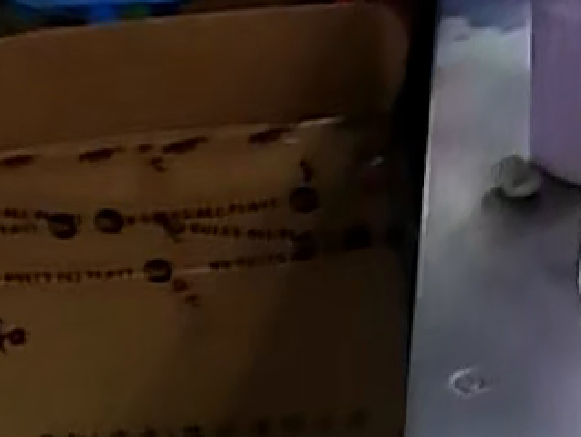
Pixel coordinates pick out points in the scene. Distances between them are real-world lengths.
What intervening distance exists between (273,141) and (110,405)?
0.522 metres

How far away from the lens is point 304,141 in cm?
122.8

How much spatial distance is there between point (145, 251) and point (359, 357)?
311mm

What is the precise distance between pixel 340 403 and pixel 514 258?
81.3cm

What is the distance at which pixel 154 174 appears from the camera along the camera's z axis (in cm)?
124.4

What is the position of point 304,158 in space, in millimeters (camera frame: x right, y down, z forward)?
(15, -68, 1249)

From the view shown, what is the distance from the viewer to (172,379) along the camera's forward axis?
1.479 metres

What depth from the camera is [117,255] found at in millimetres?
1353

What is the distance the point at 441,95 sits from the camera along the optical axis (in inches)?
33.57

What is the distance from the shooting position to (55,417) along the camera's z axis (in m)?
1.564

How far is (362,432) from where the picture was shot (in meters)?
1.499

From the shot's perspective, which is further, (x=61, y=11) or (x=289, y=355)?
(x=61, y=11)

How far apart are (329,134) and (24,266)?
0.458m

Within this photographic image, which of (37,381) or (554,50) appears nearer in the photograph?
(554,50)

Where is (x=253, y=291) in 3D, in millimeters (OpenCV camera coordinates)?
(-47, 91, 1360)

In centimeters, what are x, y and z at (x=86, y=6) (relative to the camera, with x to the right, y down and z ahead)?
(-31.3, -32.5, 170.1)

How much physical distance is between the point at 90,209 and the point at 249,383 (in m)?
0.333

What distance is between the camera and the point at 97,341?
1.458 metres

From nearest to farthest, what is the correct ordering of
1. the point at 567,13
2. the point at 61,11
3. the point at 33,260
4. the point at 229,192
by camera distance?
1. the point at 567,13
2. the point at 229,192
3. the point at 33,260
4. the point at 61,11

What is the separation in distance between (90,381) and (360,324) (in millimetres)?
399

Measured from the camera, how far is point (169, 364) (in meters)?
1.466

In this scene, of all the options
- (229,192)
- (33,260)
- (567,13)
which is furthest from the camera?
(33,260)

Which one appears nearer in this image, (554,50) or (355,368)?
(554,50)
